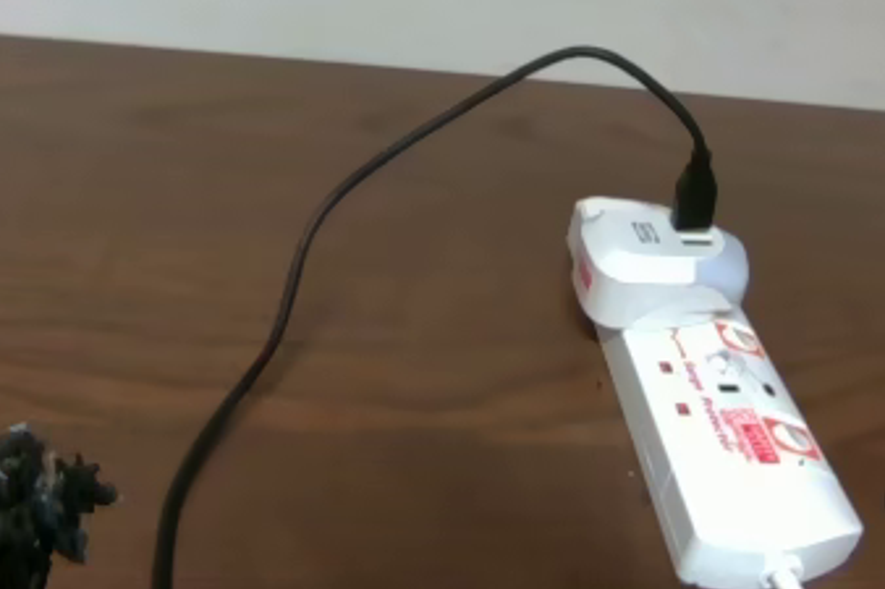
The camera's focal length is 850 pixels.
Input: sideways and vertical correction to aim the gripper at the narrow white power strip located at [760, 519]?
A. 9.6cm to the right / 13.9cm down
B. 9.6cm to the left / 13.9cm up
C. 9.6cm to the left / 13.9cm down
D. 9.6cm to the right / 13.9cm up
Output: A. 9.6cm to the right / 13.9cm down
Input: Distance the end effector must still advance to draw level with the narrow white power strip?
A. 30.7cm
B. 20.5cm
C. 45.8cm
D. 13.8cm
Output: D. 13.8cm
